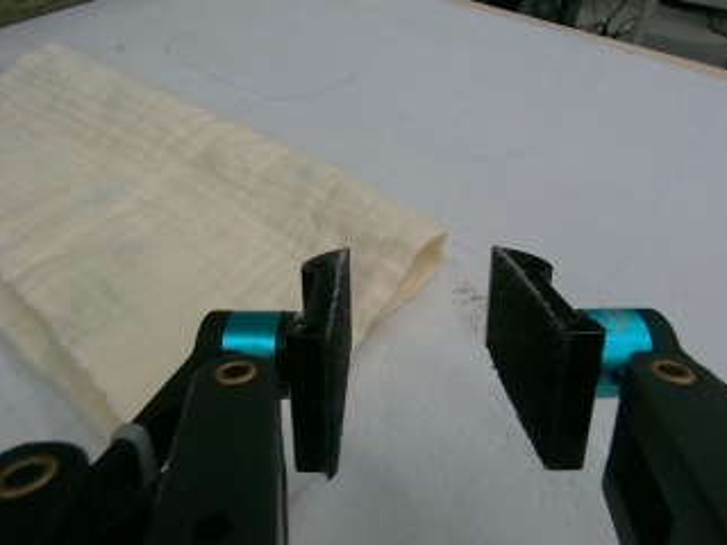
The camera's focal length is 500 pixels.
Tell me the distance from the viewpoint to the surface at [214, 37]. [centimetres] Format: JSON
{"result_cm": 37.7}

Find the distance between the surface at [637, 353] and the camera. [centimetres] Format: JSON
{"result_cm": 7.2}

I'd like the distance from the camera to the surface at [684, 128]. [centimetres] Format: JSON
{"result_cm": 29.0}

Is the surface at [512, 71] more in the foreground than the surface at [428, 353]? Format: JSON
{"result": false}

